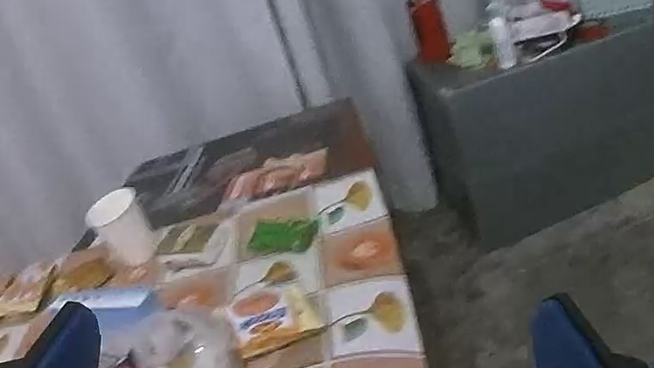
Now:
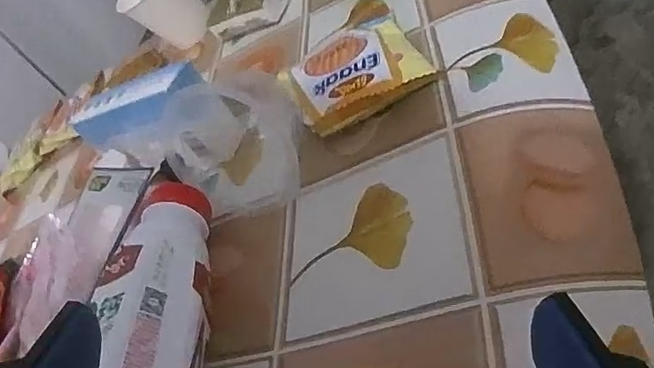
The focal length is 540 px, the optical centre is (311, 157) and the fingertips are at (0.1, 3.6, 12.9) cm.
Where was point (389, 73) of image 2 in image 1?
[292, 323]
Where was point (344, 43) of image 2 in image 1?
[263, 295]
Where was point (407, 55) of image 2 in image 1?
[305, 312]
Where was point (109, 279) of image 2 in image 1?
out of view
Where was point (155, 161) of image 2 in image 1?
[122, 352]
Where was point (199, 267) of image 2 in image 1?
out of view
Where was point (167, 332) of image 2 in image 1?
out of view
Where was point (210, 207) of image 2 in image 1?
out of view
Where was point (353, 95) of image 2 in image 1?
[266, 334]
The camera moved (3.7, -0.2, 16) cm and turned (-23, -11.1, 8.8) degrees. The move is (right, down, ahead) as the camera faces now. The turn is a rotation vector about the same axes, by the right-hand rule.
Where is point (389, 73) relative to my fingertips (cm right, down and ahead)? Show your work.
Match in image 1: (292, 323)
Lens distortion: too large to triangulate
Depth ~ 30.8 cm
Right of the camera = (x - centre x) * depth / focal length = (389 - 311) * 30.8 / 540 = 4.4 cm
Down from the camera = (y - centre y) * depth / focal length = (73 - 157) * 30.8 / 540 = -4.8 cm
Offset = (right, down, depth) - fingertips = (4.4, -4.8, 30.8) - (0.1, 3.6, 12.9) = (4.3, -8.4, 17.9) cm
Between the fingers? no
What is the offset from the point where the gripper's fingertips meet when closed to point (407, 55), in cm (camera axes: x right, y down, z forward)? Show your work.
Match in image 1: (305, 312)
Lens distortion: too large to triangulate
Depth ~ 31.3 cm
Right of the camera ~ 5.7 cm
Down from the camera ~ -6.1 cm
Offset = (right, down, depth) - fingertips = (5.7, -6.1, 31.3) - (0.1, 3.6, 12.9) = (5.6, -9.7, 18.4) cm
Between the fingers? no
